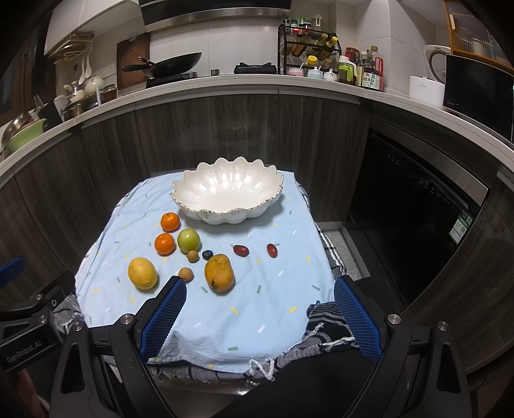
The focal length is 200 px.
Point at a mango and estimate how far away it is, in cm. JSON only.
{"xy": [220, 279], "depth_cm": 30.1}
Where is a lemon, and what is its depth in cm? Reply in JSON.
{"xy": [141, 270], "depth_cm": 28.8}
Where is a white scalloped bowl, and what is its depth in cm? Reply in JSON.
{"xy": [231, 192], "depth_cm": 56.5}
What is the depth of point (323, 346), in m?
0.189
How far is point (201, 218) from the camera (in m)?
0.411
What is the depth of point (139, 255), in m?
0.372
